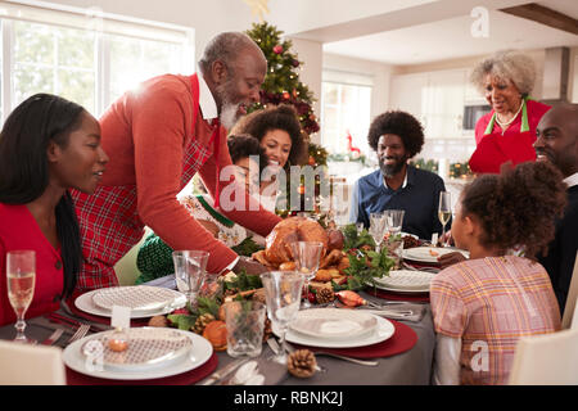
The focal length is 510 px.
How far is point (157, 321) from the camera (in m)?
1.13
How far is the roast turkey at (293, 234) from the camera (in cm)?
153.0
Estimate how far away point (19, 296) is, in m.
1.00
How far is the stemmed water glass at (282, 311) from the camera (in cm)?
96.8
